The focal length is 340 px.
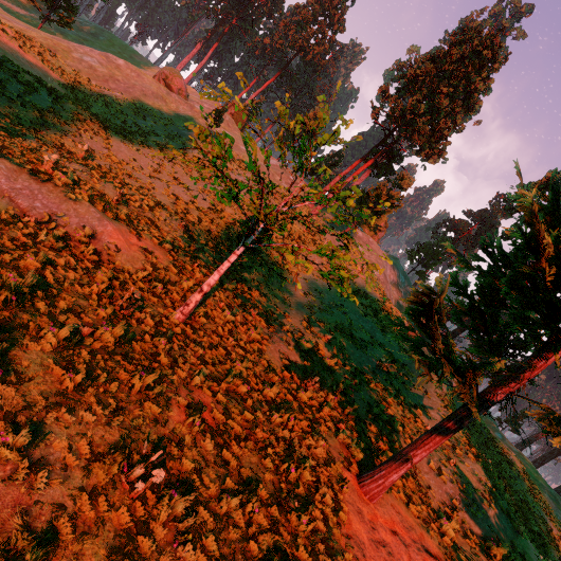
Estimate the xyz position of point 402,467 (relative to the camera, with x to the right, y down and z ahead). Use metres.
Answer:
(3.15, 4.86, 8.77)

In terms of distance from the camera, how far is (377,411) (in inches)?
508

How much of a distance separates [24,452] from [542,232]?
9.23m

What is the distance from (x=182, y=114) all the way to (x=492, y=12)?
7484cm

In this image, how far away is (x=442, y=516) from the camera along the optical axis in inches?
415

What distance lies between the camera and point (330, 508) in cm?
742

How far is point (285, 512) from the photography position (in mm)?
6636

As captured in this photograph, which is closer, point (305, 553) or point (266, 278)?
point (305, 553)

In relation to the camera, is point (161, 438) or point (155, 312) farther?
point (155, 312)

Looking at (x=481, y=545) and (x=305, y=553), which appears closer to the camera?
(x=305, y=553)

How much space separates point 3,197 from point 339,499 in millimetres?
12860

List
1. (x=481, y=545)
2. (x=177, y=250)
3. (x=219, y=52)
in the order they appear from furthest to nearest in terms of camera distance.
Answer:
(x=219, y=52), (x=177, y=250), (x=481, y=545)

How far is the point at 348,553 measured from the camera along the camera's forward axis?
6847 mm

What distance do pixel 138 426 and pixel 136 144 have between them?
22.7 metres

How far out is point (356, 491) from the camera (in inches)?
343

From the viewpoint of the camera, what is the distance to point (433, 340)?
7103 mm

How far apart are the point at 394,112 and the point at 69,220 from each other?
111 feet

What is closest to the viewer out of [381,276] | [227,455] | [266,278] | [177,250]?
[227,455]

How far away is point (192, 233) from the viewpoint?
16.5 m

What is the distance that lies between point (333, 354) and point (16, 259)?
1194cm

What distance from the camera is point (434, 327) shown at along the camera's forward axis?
6.89 m

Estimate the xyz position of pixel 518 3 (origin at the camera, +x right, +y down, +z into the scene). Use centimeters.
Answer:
(4780, -5576, 7083)

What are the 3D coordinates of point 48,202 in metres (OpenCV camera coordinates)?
(-7.69, -2.55, 11.03)
